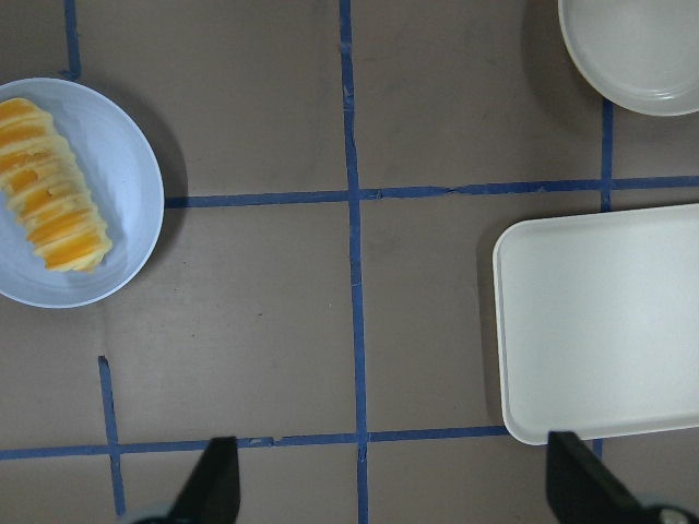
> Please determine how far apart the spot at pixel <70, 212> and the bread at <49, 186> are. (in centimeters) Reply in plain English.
roughly 2.7 cm
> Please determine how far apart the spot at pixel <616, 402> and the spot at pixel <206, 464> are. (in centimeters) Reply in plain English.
roughly 48.8 cm
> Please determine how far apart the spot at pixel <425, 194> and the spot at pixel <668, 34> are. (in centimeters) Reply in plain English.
roughly 26.0 cm
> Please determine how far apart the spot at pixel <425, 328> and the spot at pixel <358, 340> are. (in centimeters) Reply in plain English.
roughly 6.6 cm
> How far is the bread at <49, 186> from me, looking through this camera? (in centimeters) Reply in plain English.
Somewhere near 42.6 cm.
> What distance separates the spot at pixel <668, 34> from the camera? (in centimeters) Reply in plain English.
The depth is 45.4 cm.
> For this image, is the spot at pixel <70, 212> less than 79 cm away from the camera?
Yes.
